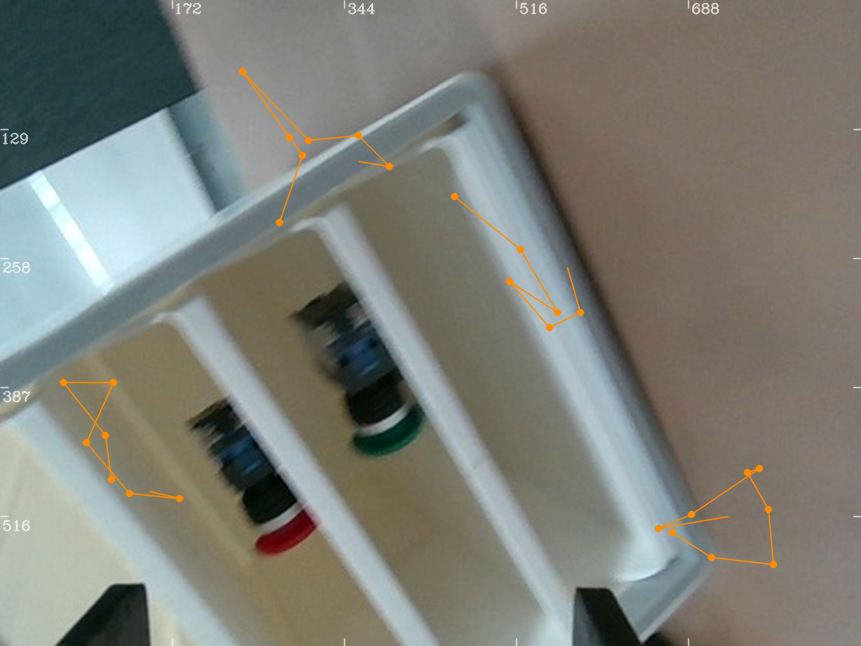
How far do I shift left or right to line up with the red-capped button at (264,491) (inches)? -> 2.3 inches left
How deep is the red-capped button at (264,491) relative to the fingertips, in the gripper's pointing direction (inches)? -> around 7.3 inches
